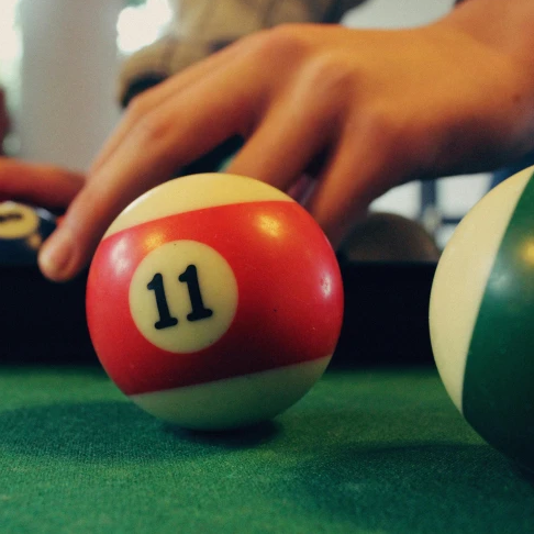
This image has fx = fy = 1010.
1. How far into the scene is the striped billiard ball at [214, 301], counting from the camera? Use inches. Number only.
8.7
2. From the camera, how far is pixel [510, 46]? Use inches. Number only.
11.1
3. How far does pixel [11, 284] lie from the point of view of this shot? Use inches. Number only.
11.9
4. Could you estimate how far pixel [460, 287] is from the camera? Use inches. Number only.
7.8
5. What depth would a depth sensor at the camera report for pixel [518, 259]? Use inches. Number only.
7.5
